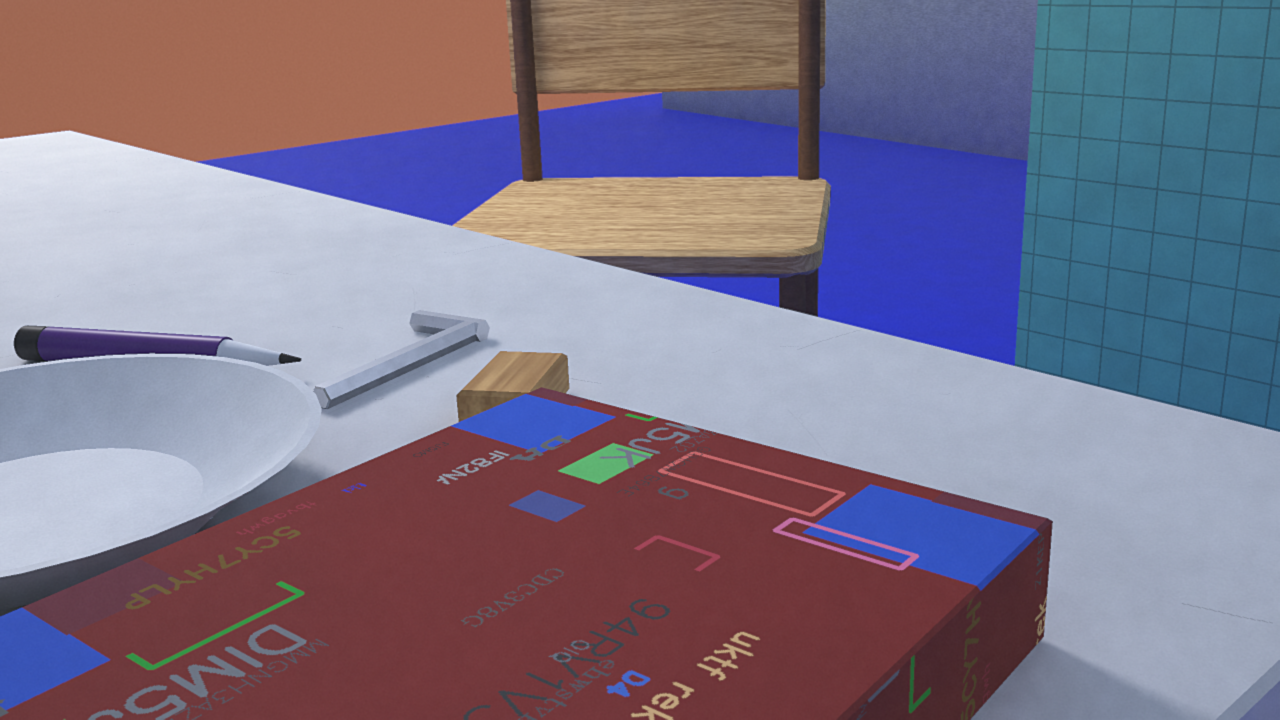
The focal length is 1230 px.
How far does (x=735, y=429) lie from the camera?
0.372m

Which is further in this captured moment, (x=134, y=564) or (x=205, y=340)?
(x=205, y=340)

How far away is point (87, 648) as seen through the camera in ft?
0.702

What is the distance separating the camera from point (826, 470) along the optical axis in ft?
0.895

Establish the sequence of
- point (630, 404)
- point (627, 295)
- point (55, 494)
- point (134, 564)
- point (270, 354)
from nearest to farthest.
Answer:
point (134, 564) → point (55, 494) → point (630, 404) → point (270, 354) → point (627, 295)

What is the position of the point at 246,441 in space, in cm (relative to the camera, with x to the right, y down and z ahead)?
(-11.1, 2.3, 34.7)

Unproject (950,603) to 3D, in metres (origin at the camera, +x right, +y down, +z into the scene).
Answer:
(0.055, 0.043, 0.217)

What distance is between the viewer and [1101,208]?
4.562ft

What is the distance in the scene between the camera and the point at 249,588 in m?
0.232

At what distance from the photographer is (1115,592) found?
0.273 m

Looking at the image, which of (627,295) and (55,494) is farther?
(627,295)

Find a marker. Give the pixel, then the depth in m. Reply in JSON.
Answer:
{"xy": [132, 342], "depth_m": 0.442}

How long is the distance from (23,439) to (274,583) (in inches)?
6.91

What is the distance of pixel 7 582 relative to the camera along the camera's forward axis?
0.262 metres

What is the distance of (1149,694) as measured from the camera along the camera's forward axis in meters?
0.237

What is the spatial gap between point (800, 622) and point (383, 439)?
0.638 feet

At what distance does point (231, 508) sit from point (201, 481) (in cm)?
1.5

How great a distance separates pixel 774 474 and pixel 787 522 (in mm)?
24
